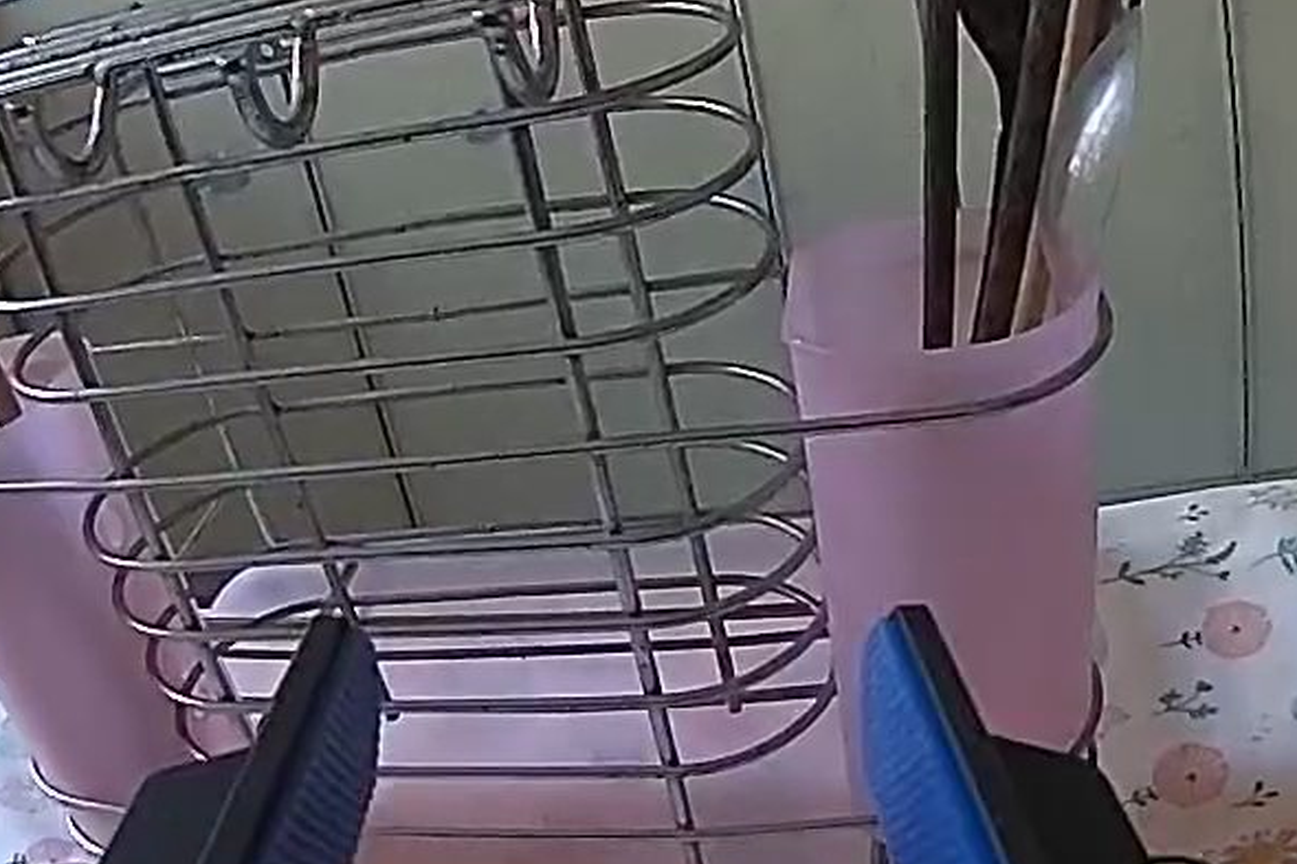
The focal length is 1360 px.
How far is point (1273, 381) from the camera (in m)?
1.119
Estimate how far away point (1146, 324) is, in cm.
111.9
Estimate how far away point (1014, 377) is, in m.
0.220
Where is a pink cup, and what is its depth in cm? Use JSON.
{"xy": [963, 504], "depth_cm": 22.9}
